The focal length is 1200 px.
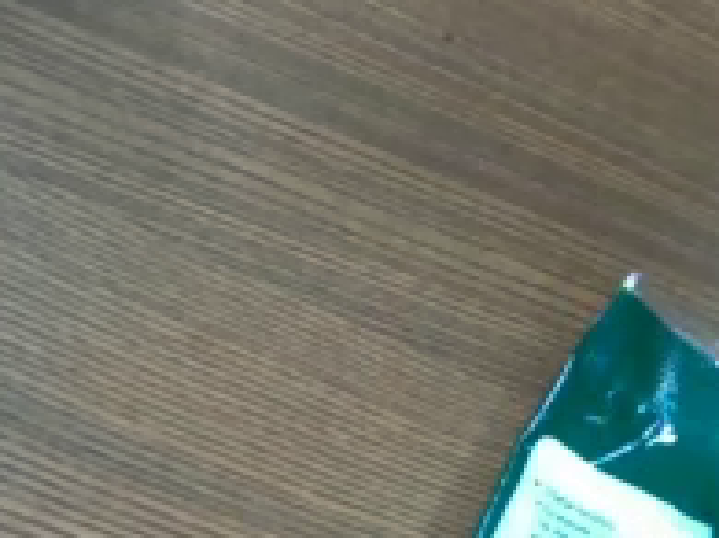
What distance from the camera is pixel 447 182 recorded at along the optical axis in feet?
0.963

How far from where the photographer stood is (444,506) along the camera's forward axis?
0.939 ft

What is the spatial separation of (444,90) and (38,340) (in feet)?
0.367

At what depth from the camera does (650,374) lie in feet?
0.977

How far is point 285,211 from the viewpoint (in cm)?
28.2

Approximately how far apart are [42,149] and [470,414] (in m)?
0.116

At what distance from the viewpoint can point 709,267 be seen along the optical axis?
313 mm

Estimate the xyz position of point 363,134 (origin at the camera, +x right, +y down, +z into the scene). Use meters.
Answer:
(0.001, -0.032, 0.289)

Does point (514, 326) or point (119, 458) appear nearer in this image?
point (119, 458)

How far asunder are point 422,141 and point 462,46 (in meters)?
0.028

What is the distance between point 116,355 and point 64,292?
0.017 m

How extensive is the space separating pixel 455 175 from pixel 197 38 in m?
0.069

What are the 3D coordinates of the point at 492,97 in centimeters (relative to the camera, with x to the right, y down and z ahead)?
(3.4, -4.3, 29.9)

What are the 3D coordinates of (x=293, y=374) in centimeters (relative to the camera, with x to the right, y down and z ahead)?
(-1.5, 2.4, 27.9)

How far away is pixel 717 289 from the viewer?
0.313 metres

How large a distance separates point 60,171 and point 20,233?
16 millimetres

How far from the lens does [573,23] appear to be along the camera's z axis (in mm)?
308

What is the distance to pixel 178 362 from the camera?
0.892ft

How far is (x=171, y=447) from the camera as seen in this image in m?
0.270
